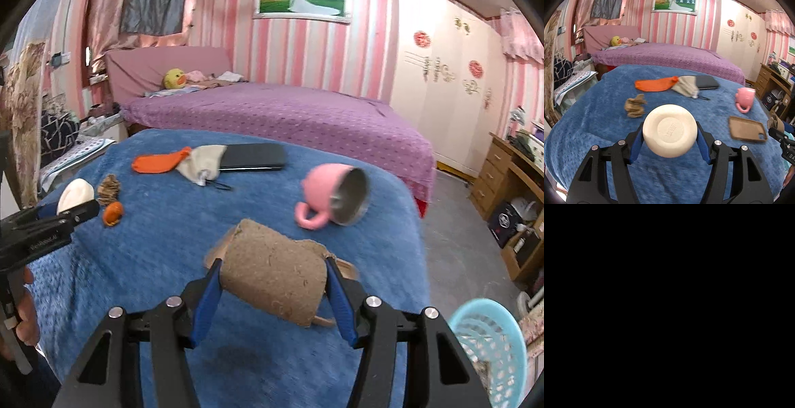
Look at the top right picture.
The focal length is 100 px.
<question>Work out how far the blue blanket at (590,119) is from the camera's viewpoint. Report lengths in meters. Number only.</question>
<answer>0.179</answer>
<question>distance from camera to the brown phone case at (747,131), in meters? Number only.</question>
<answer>0.192</answer>
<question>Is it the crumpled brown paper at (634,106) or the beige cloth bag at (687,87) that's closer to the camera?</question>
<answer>crumpled brown paper</answer>
